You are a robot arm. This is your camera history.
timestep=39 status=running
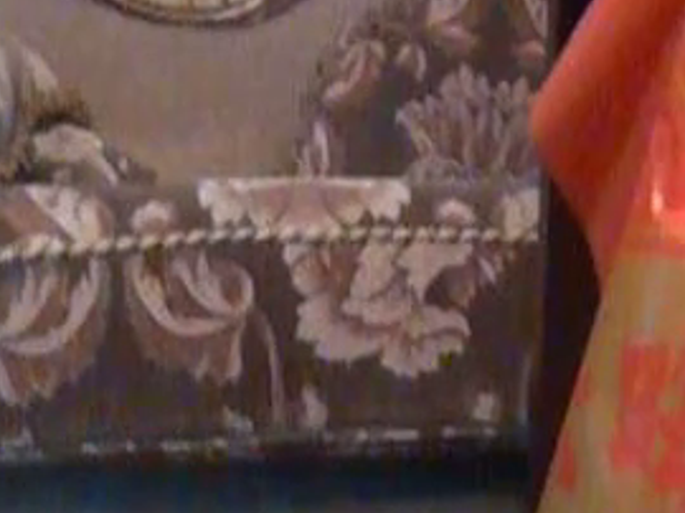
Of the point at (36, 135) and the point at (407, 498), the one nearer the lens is the point at (407, 498).
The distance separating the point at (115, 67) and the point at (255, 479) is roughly 0.99 meters.
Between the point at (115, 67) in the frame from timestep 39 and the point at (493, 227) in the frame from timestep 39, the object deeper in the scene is the point at (115, 67) in the frame from timestep 39.
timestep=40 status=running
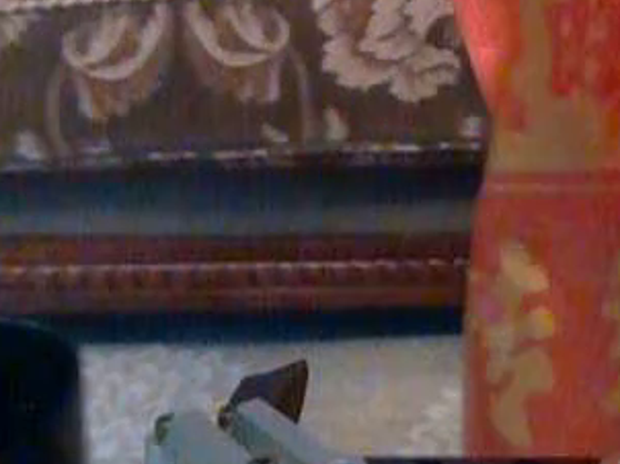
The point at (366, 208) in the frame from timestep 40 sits 1.01 meters from the camera.
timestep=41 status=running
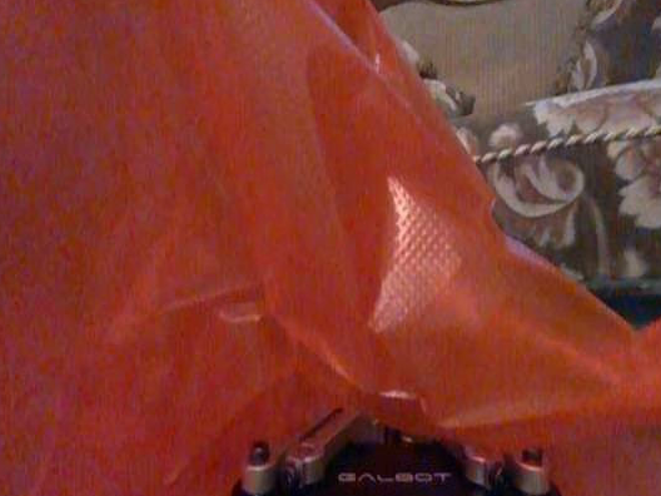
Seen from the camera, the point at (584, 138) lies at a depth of 0.56 meters.
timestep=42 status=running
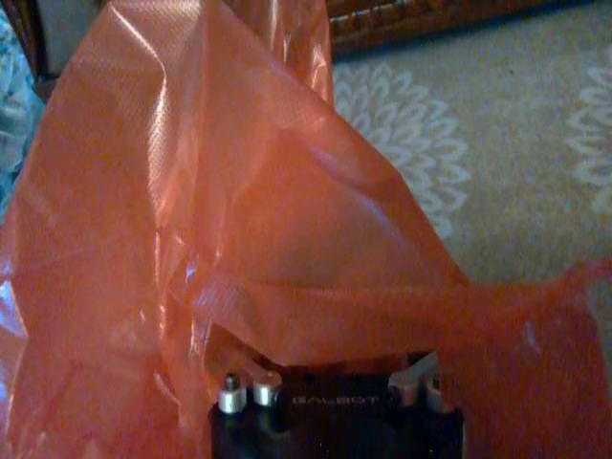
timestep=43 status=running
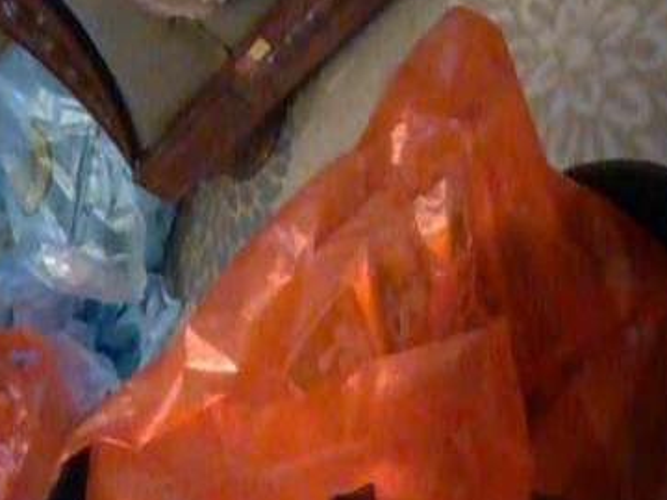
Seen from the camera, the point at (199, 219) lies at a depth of 1.16 meters.
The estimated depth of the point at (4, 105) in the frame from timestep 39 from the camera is 1.21 meters.
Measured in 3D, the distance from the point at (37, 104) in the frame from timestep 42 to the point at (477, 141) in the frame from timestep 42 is 0.95 meters.
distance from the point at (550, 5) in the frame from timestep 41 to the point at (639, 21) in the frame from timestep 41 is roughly 0.37 meters
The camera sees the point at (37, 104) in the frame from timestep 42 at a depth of 0.72 meters.
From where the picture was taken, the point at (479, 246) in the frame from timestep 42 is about 0.47 meters away.
